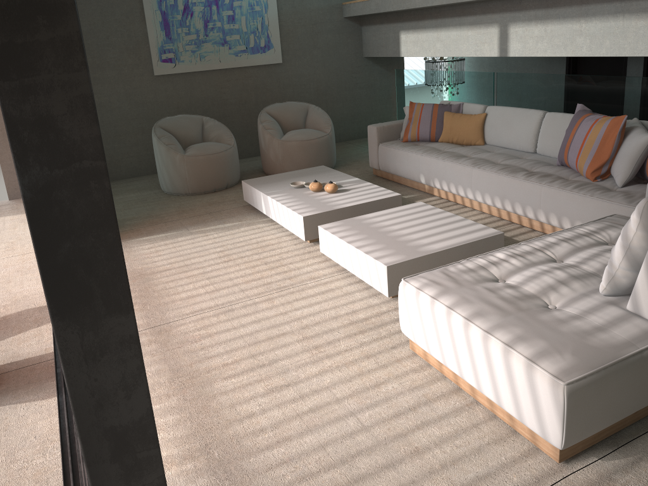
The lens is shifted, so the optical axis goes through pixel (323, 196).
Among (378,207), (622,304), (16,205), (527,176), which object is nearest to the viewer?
(622,304)

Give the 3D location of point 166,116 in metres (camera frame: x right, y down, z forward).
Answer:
(-2.01, -1.01, 7.13)

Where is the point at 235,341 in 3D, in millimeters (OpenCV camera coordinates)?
(-479, 789, 3037)

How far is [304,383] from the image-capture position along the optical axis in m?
2.62

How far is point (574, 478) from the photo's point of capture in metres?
1.96

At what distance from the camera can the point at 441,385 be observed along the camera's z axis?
2532 millimetres

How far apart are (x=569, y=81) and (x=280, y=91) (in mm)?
3738

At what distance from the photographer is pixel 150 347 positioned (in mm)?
3041

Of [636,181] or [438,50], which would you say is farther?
[438,50]

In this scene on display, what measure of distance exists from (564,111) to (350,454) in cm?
479

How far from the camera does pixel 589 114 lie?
424cm

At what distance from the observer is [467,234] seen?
3625mm

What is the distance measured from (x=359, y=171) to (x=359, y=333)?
3.64 m

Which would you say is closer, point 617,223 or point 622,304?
point 622,304

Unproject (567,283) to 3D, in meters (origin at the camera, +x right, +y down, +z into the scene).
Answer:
(1.10, 0.40, 2.52)

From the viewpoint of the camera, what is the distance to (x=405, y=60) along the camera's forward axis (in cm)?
871

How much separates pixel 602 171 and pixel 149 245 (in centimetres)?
354

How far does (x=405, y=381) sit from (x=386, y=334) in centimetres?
43

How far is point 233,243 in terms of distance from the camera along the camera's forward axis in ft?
14.8

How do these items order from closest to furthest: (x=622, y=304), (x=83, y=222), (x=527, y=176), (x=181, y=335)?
1. (x=83, y=222)
2. (x=622, y=304)
3. (x=181, y=335)
4. (x=527, y=176)

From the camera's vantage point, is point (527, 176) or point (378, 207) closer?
point (527, 176)

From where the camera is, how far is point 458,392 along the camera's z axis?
97.4 inches

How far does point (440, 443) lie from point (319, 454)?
48 cm
